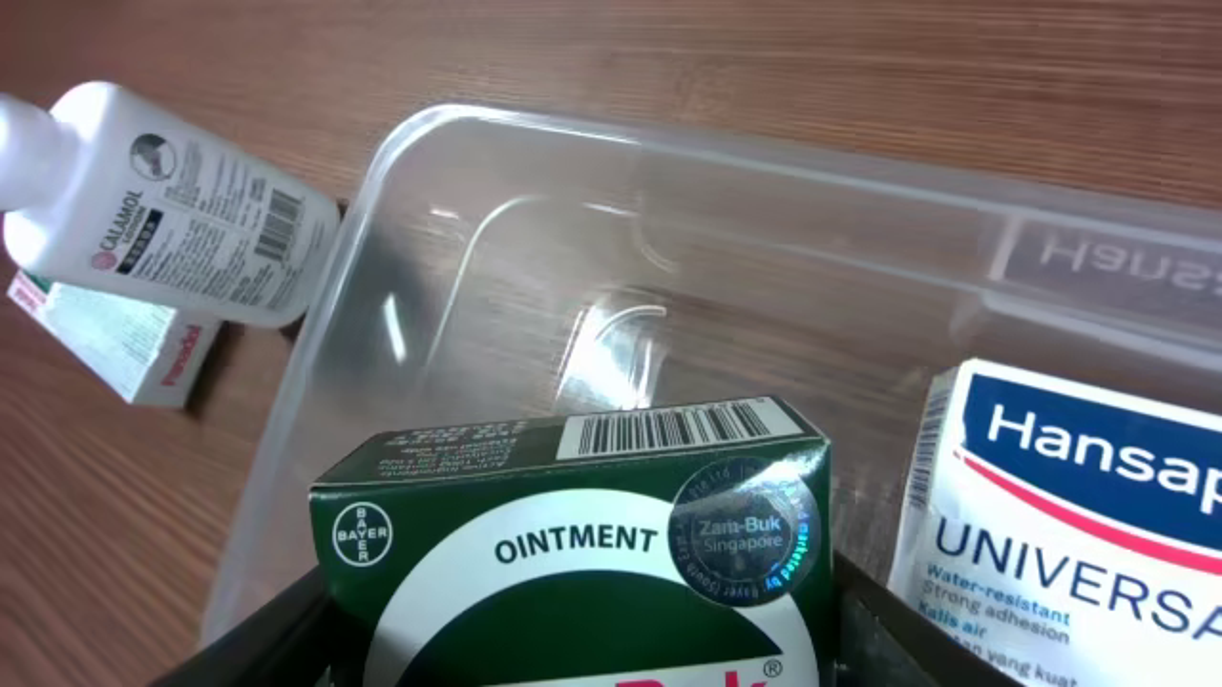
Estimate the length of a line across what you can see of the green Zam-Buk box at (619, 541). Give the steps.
Physical size ≈ 6.4 cm
Edges: (316, 541), (829, 541)
Size in the image = 829 - 316 = 513 px
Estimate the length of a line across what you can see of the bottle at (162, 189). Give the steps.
Physical size ≈ 6.0 cm
Edges: (138, 299), (178, 118)
Size in the image = sqrt((178 - 138)^2 + (299 - 118)^2) = 185 px
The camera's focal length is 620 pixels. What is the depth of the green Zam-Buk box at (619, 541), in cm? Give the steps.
Depth = focal length * physical size / size in the image = 620 * 6.4 / 513 = 7.7 cm
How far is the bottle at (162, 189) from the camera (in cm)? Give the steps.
Depth = focal length * physical size / size in the image = 620 * 6.0 / 185 = 20.1 cm
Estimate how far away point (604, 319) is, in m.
0.216
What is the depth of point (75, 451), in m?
0.302
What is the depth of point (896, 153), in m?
0.191
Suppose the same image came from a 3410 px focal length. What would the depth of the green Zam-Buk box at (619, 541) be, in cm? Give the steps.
Depth = focal length * physical size / size in the image = 3410 * 6.4 / 513 = 42.5 cm
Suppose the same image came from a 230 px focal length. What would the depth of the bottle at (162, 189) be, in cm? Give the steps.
Depth = focal length * physical size / size in the image = 230 * 6.0 / 185 = 7.5 cm
